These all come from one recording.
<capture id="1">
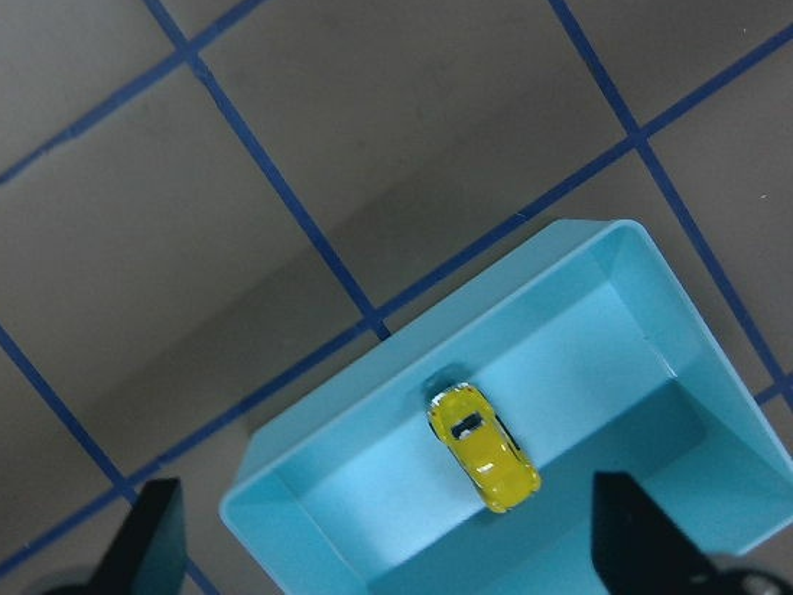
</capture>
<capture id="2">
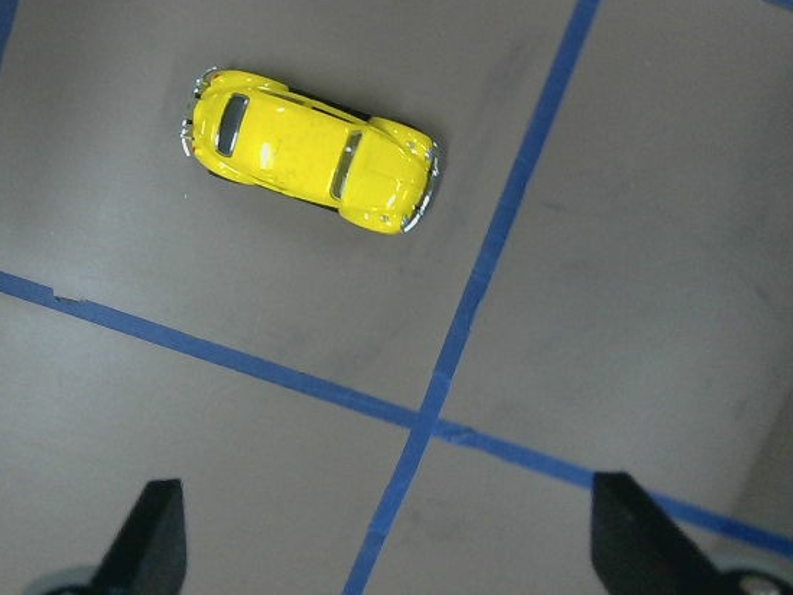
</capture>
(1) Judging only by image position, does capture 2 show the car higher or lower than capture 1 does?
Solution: higher
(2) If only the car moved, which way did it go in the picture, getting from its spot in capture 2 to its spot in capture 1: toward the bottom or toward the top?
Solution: toward the bottom
